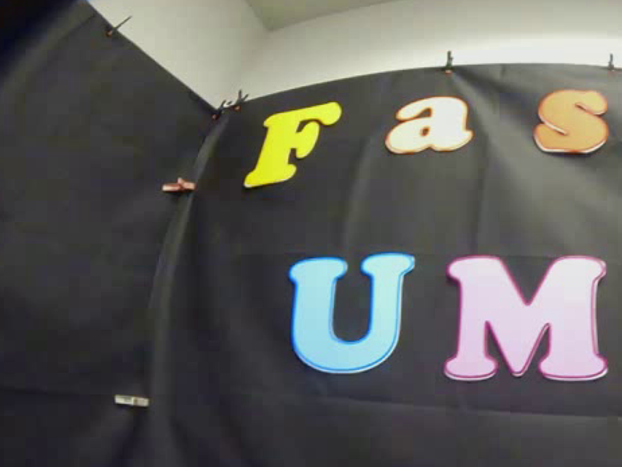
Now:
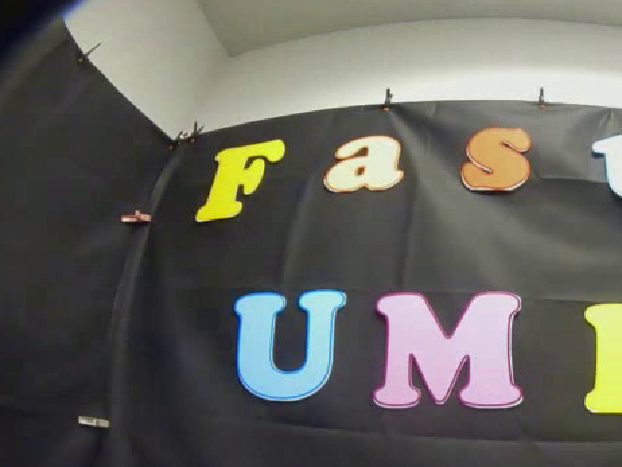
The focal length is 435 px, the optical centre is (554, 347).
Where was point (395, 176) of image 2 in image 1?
[463, 137]
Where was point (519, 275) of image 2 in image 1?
[601, 239]
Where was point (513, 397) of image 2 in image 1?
[597, 369]
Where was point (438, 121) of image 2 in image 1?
[505, 83]
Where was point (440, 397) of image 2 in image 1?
[518, 368]
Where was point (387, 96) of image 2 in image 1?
[448, 58]
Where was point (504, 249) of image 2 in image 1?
[584, 213]
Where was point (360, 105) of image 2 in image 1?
[419, 68]
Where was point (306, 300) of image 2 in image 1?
[370, 265]
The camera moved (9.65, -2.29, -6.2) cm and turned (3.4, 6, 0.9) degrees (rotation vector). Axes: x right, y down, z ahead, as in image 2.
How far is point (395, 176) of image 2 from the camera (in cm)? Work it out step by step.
Same point in image 1: (463, 137)
Lens distortion: too large to triangulate
Depth ≈ 111.0 cm
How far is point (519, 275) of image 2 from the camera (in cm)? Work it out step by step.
Same point in image 1: (601, 239)
Lens distortion: too large to triangulate
Depth ≈ 110.6 cm
